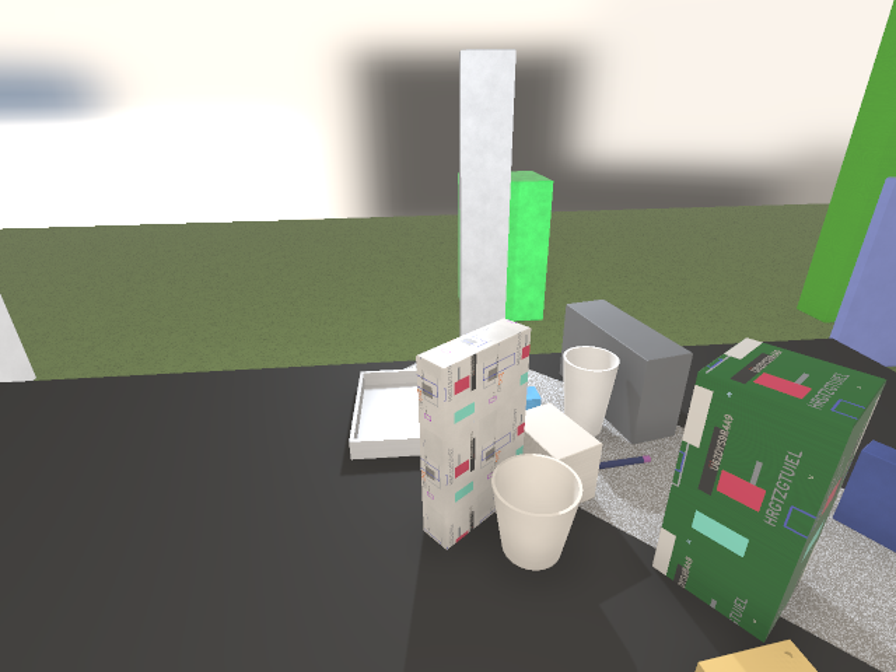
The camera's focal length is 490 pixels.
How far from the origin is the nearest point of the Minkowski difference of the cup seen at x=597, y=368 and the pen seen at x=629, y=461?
5 cm
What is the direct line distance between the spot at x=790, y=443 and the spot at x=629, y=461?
26 cm
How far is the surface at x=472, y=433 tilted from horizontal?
90 deg
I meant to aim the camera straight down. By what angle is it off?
65 deg
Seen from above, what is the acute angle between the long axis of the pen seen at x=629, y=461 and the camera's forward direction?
80 deg
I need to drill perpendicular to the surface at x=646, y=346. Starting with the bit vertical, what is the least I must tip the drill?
0 deg
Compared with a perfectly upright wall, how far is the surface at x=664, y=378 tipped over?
0 deg
